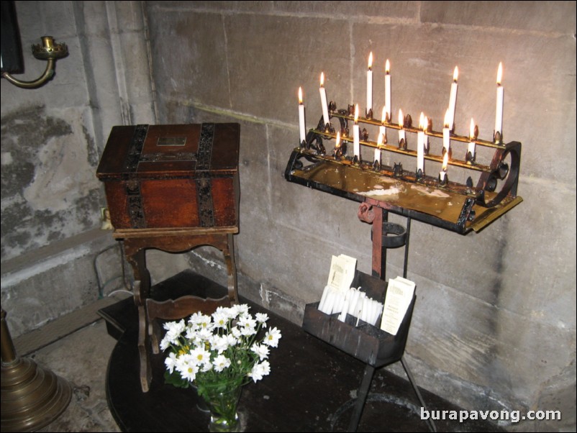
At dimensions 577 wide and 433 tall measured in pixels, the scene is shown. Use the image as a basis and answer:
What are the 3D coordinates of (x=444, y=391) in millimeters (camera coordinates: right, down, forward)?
(751, 845, 2523)

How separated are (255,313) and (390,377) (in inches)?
36.6

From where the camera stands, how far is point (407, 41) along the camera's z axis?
82.5 inches

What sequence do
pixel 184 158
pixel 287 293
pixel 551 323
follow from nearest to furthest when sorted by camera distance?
pixel 551 323 < pixel 184 158 < pixel 287 293

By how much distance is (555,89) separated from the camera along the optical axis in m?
1.78

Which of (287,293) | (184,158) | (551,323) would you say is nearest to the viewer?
(551,323)

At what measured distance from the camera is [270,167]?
289 cm

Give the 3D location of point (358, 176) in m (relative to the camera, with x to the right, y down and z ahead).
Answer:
(0.29, -0.16, 2.15)

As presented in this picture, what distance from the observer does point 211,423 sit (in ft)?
7.34

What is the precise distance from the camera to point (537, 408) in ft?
7.23

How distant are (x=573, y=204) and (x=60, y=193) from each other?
120 inches

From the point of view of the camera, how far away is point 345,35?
2293 millimetres

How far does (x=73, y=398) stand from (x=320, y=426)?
1.57 m

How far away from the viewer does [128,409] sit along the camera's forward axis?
247 cm

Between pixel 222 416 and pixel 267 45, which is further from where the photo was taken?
pixel 267 45

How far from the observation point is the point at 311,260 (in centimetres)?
291

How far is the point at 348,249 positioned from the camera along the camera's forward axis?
8.79ft

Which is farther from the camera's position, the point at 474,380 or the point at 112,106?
the point at 112,106

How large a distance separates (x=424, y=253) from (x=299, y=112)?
2.81 feet

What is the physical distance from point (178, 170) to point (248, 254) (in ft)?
3.47

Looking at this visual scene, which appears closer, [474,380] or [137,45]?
[474,380]

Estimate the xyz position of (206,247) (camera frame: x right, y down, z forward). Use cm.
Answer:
(-57, 22, 362)

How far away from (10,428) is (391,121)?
2.54m
